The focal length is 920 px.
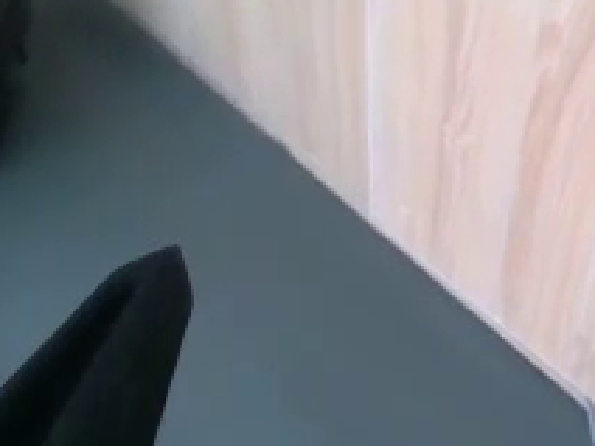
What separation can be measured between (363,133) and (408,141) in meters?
0.072

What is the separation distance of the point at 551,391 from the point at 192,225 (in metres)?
0.522

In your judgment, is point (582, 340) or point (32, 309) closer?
point (582, 340)

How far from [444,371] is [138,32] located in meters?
0.773

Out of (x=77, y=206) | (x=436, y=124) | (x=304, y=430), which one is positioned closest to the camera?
(x=436, y=124)

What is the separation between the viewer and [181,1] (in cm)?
121.3

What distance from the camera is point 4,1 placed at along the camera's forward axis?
1.196m

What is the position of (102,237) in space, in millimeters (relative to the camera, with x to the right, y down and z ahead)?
(-248, 22, 1271)

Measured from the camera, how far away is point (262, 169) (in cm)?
133.8

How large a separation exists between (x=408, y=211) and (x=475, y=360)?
8.22 inches

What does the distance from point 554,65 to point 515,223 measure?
0.198 meters

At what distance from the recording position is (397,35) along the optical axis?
2.919ft

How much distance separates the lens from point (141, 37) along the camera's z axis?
153.4 cm

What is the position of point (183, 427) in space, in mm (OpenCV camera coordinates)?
(-126, 233, 1071)

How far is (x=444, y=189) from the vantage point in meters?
0.965

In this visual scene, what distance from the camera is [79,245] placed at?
1.263 meters

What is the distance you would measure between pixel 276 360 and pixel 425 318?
0.625ft

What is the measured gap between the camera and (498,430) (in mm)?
1037

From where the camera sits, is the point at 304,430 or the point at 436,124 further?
the point at 304,430

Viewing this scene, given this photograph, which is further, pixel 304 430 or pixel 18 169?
pixel 18 169

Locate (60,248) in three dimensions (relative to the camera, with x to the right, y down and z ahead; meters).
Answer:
(-0.299, 0.036, 1.265)

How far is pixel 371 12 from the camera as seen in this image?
0.907m

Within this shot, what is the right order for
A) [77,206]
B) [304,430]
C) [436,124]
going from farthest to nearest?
[77,206] → [304,430] → [436,124]
